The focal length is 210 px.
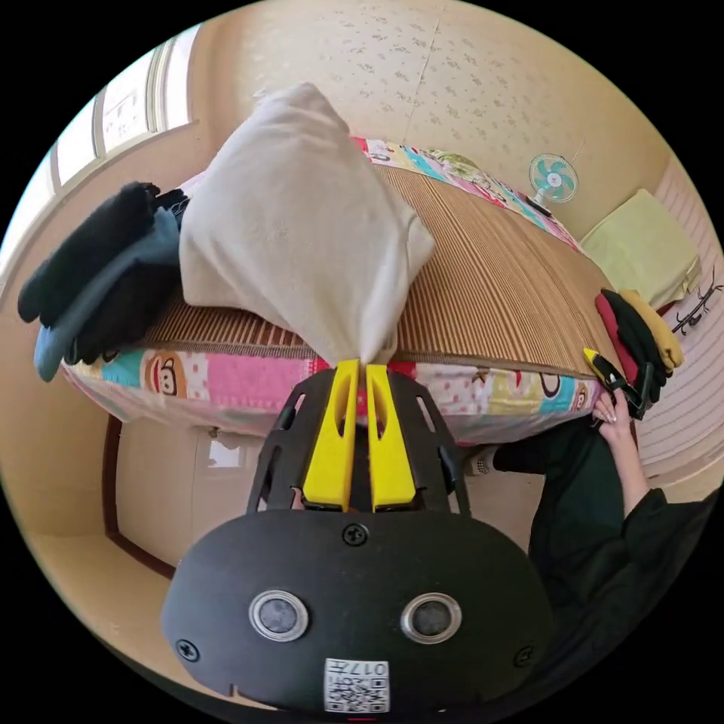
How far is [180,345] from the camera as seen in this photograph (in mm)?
251

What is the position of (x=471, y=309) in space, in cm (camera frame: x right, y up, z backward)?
(19.6, 11.0, -35.3)

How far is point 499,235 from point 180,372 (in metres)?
0.963

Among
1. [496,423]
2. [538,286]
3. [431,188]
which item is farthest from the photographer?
[431,188]

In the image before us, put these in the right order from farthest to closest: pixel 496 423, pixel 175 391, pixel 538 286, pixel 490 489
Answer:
pixel 490 489 > pixel 538 286 > pixel 496 423 > pixel 175 391

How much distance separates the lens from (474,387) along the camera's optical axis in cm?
30.0

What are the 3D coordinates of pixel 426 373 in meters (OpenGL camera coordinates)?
(0.085, -0.005, -0.286)

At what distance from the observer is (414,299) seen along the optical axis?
332 millimetres

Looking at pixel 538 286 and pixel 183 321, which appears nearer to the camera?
pixel 183 321

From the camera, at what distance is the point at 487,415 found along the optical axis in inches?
12.44

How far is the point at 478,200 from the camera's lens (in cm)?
75.5

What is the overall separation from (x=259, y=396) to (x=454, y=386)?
0.273 m

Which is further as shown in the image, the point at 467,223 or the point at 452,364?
the point at 467,223

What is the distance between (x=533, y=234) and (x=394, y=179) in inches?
29.22

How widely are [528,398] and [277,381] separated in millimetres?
415

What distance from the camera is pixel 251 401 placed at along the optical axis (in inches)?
10.41

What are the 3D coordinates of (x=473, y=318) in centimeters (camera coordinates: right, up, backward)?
(19.3, 9.0, -34.3)

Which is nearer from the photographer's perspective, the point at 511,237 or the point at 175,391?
the point at 175,391

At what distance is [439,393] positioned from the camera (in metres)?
0.291

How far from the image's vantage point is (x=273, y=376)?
263 mm

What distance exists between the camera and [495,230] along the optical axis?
596 mm

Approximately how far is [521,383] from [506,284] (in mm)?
267

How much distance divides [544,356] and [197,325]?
2.078 ft
